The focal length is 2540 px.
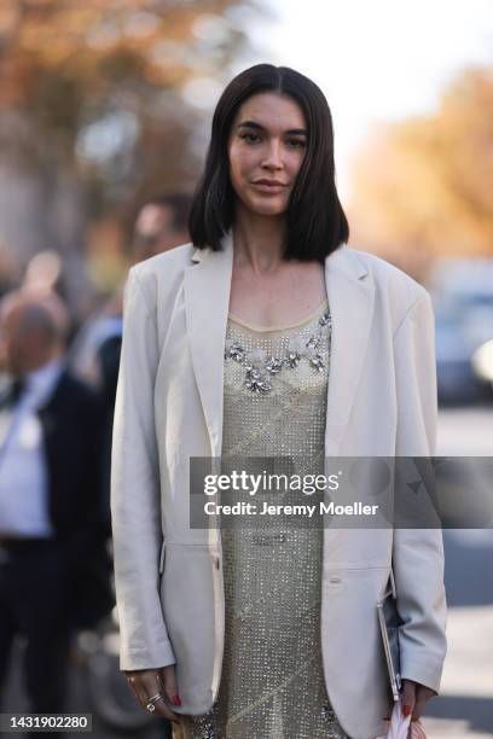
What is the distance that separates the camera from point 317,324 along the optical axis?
5.65 metres

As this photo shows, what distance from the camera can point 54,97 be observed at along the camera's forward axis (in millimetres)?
44937

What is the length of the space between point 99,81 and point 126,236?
23644 mm

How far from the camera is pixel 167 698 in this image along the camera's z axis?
18.5 ft

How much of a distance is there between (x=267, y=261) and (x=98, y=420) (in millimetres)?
3770

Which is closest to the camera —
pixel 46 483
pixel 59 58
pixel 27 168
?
pixel 46 483

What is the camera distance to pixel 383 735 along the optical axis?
5707 millimetres

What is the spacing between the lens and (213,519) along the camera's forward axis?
5551 millimetres

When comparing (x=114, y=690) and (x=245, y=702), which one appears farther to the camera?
(x=114, y=690)

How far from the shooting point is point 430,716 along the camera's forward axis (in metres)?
11.1

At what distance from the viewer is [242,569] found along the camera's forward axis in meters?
5.62

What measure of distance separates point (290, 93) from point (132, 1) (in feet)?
109

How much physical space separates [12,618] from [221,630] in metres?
4.10

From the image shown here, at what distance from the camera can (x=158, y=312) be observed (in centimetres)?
575

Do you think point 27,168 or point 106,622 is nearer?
point 106,622

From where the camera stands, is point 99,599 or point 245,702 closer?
point 245,702

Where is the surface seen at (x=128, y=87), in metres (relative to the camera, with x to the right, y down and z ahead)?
(-2.21, -5.29, 47.59)

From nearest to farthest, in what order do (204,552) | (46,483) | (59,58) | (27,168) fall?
(204,552), (46,483), (59,58), (27,168)

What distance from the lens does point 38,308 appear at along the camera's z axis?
9992 millimetres

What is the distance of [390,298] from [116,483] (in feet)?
2.44

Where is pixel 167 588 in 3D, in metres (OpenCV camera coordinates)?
(-0.18, 0.49, 5.64)

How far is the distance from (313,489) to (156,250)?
3398mm

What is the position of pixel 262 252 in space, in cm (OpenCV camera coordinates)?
(4, -27, 585)
